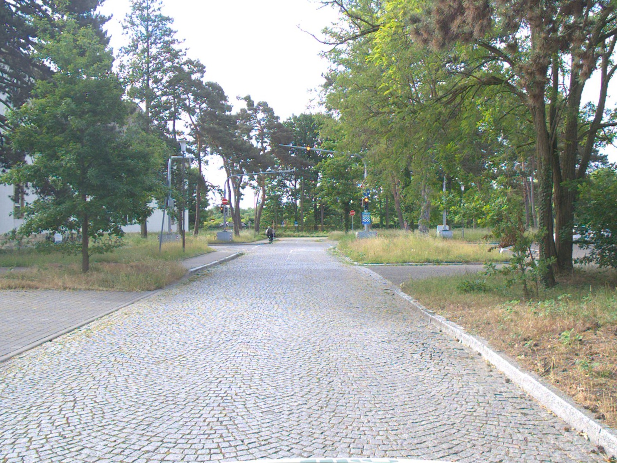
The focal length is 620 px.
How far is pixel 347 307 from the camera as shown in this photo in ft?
39.5

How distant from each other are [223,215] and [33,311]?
54.4 meters

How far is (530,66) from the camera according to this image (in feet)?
29.5

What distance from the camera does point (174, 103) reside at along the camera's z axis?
191ft

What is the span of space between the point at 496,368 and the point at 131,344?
4714mm

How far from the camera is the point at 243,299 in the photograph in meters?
13.3

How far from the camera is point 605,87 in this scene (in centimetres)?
1464

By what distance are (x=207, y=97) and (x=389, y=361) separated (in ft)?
192

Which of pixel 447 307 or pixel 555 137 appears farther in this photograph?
pixel 555 137

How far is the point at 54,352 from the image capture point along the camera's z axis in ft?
27.0

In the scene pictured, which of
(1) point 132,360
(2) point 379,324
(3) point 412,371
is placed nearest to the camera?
(3) point 412,371

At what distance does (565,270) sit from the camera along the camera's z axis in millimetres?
13864

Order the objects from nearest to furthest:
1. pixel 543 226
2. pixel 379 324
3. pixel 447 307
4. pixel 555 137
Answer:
pixel 379 324
pixel 447 307
pixel 543 226
pixel 555 137

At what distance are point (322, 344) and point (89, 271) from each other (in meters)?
12.5

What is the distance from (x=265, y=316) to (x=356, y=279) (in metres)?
8.13

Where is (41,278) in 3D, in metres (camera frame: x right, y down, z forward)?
(-7.31, 1.22, 17.12)

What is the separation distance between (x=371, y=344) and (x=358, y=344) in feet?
0.63

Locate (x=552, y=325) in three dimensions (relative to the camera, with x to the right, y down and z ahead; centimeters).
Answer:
(304, 111, 774)

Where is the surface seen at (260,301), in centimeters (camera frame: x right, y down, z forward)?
(-99, 138, 1279)

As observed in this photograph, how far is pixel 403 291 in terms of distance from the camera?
14.7 meters

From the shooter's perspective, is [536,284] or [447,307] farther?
[536,284]

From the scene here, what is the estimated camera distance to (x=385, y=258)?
26.8 m

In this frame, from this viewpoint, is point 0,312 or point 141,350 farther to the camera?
point 0,312
